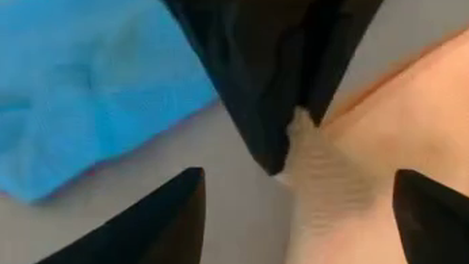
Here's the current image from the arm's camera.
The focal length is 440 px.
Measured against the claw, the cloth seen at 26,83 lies left.
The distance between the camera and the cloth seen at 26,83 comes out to 272 mm.
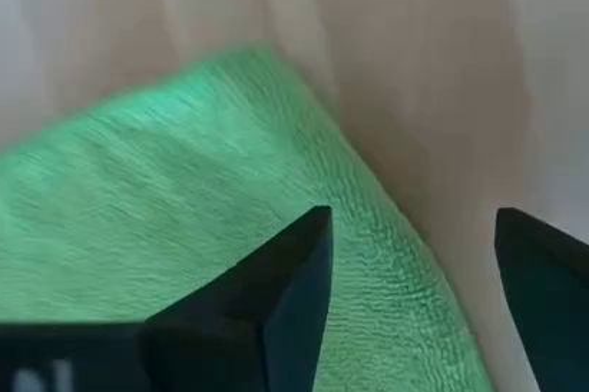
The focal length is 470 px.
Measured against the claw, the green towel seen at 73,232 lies left.
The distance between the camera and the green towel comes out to 154 mm.
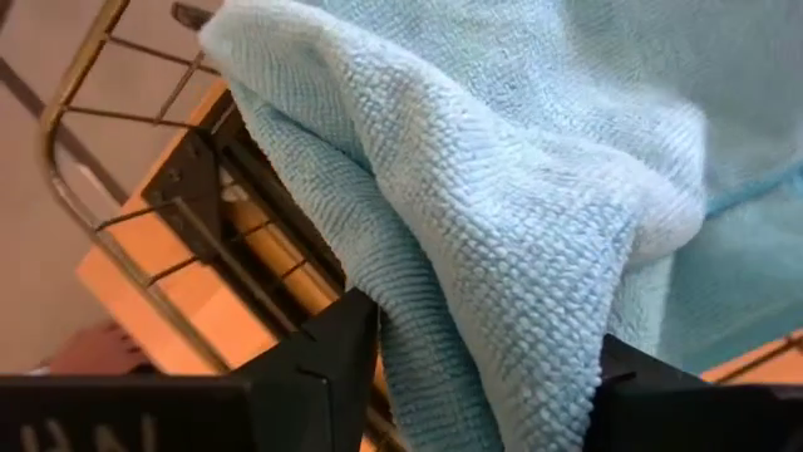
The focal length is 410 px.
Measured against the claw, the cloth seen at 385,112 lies left.
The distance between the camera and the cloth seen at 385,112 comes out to 91 mm.
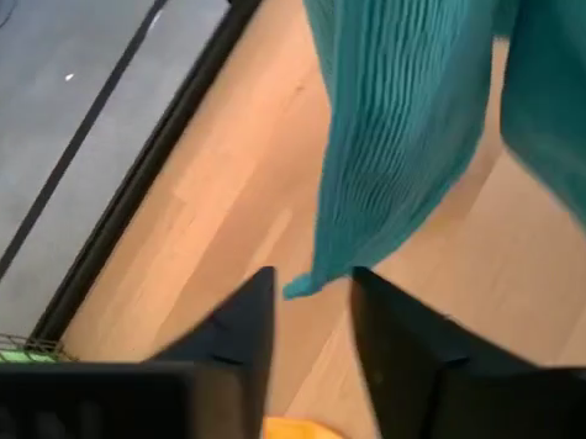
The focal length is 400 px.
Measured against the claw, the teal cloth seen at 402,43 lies right.
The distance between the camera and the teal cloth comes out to 84 mm.
